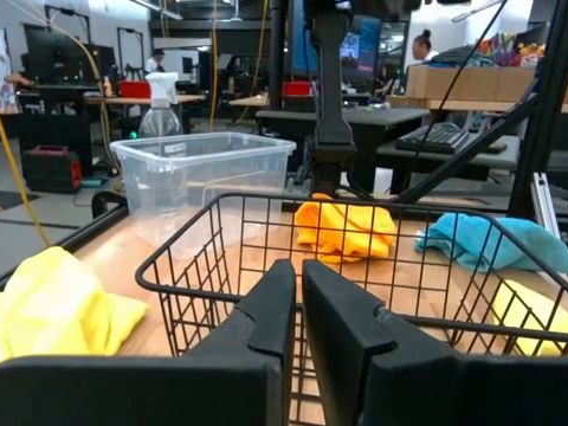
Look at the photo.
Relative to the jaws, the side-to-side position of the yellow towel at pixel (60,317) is 19.5 cm to the left.
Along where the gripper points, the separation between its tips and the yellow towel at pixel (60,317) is 19.8 cm.
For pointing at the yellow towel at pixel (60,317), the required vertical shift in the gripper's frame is down.
